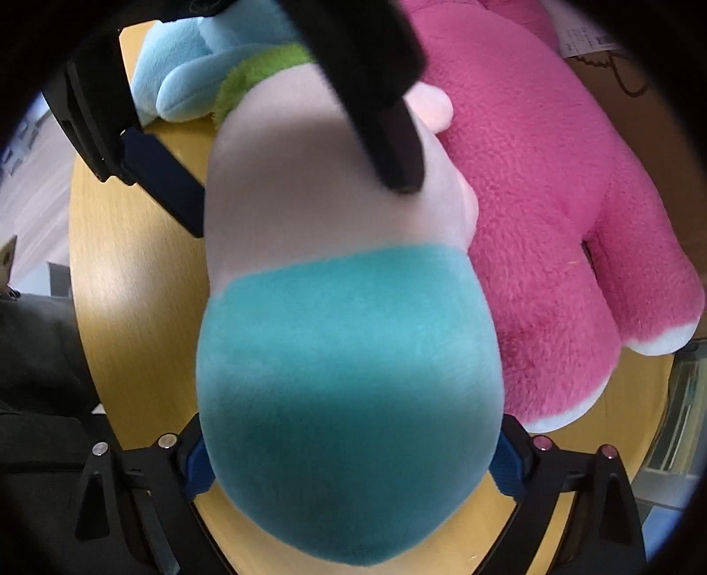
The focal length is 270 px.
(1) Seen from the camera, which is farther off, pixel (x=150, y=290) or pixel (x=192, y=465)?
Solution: pixel (x=150, y=290)
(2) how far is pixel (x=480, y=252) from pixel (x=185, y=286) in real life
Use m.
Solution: around 0.169 m
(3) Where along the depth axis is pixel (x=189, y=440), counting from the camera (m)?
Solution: around 0.074 m
